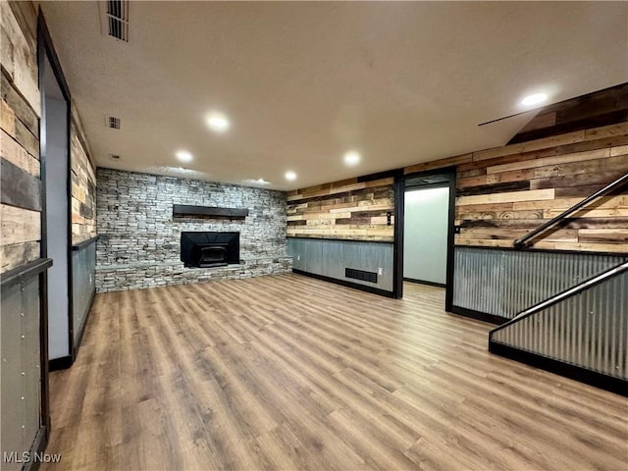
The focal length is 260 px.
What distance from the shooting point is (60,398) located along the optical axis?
1.88m

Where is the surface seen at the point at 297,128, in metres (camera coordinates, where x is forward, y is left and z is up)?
(2.92, 0.18, 1.21)

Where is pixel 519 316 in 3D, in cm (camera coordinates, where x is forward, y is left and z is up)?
(259, -205, -81)

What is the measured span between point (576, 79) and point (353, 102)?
64.3 inches

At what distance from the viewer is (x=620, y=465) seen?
141cm

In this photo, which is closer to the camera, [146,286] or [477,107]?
[477,107]

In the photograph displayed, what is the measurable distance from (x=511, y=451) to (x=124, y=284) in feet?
20.5

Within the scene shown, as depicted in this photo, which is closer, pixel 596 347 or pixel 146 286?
pixel 596 347

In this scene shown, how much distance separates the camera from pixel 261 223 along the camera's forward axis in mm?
7457

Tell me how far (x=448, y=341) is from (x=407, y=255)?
12.7 feet

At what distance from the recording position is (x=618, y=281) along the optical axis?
83.3 inches

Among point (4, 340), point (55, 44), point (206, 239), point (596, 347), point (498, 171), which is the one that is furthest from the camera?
point (206, 239)

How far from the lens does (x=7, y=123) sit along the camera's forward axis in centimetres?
106

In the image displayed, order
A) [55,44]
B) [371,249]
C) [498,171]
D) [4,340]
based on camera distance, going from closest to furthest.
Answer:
[4,340] → [55,44] → [498,171] → [371,249]

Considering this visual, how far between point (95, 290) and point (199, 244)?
2167 millimetres

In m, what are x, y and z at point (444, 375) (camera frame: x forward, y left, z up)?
(2.28, -1.15, -1.23)

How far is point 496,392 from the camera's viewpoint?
2041 mm

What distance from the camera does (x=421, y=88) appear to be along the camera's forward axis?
2068mm

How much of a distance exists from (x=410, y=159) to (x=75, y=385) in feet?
15.5

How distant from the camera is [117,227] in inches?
210

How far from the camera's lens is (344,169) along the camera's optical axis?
4965 mm

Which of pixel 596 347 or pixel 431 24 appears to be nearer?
pixel 431 24

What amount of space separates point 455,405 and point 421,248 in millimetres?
4877
